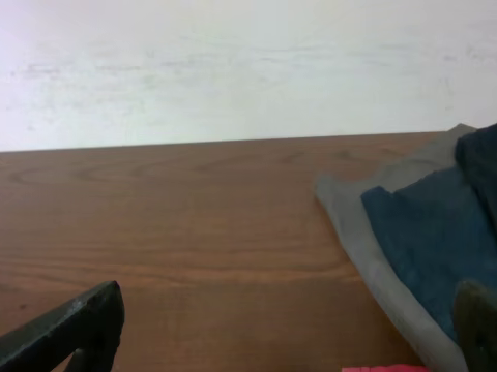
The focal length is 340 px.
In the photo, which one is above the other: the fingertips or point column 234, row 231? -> Point column 234, row 231
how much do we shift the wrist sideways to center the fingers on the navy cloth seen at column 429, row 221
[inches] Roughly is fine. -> 6 in to the right
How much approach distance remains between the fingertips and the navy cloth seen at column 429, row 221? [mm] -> Roughly 221 mm
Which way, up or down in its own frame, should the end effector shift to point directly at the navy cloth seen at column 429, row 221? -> Down
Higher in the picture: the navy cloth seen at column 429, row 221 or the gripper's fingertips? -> The navy cloth seen at column 429, row 221
